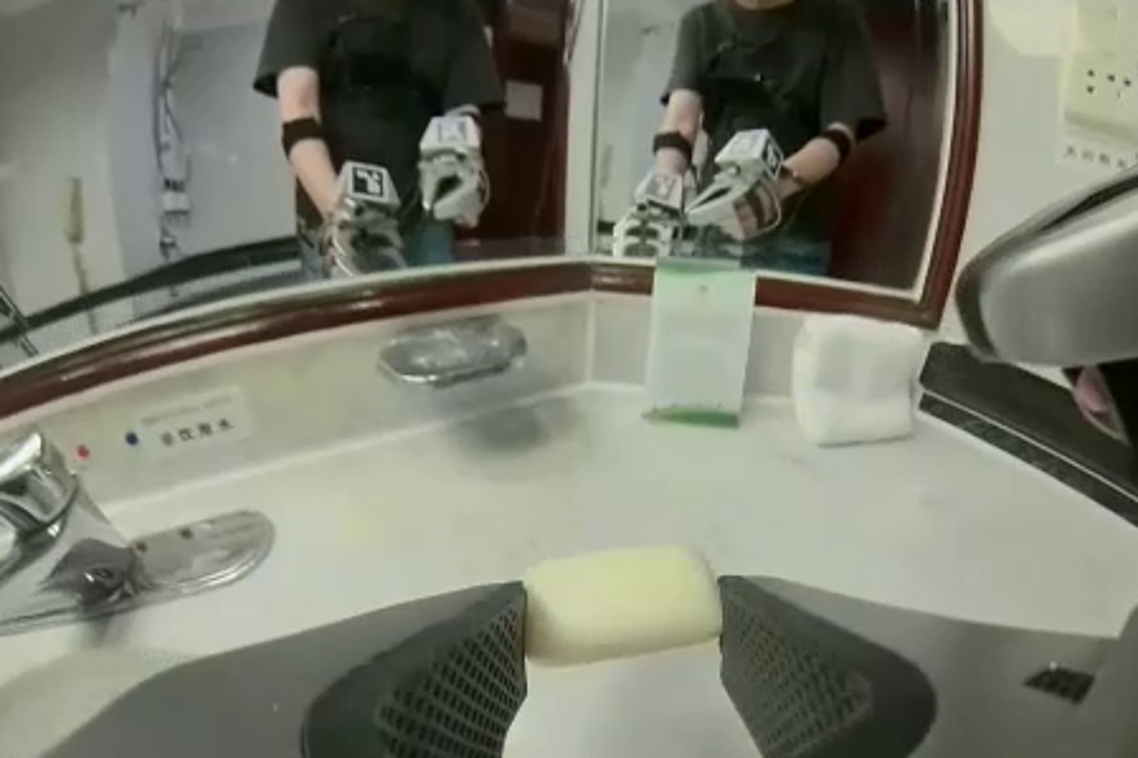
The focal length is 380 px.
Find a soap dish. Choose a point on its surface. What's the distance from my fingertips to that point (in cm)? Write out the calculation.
Where the fingertips would meet: at (643, 568), depth ≈ 11.0 cm
Soap dish: at (449, 351), depth ≈ 27.1 cm
Ahead = object depth - fingertip depth = 27.1 - 11.0 = 16.1 cm
Right of the fingertips ≈ -13.3 cm
Down from the fingertips ≈ -8.5 cm
Straight-line distance = sqrt(ahead^2 + right^2 + down^2) = sqrt(16.1^2 + (-13.3)^2 + (-8.5)^2) = 22.5 cm
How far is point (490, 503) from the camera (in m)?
0.250
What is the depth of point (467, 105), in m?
0.652
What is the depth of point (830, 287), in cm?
33.7
